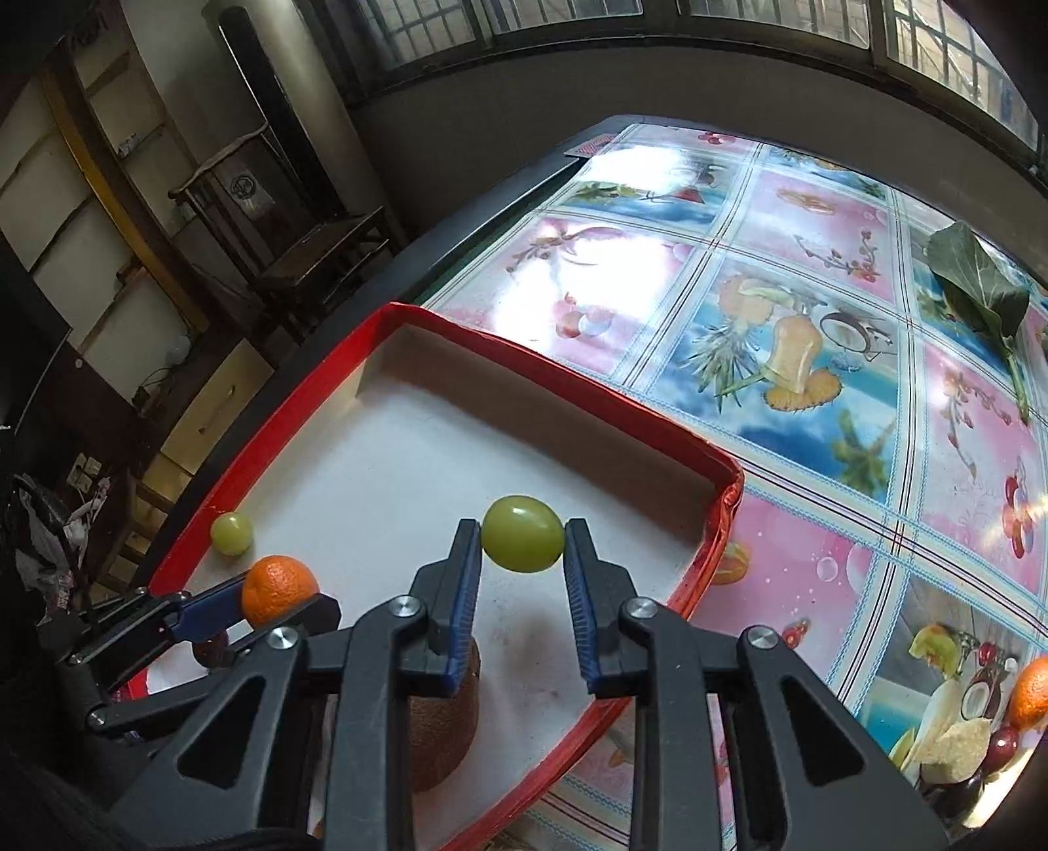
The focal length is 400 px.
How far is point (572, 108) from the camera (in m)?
0.930
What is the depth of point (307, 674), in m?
0.061
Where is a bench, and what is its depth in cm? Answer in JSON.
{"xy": [818, 275], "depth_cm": 18.9}
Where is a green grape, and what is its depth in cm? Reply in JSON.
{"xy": [522, 534], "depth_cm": 11.0}
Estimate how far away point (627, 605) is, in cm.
7.8
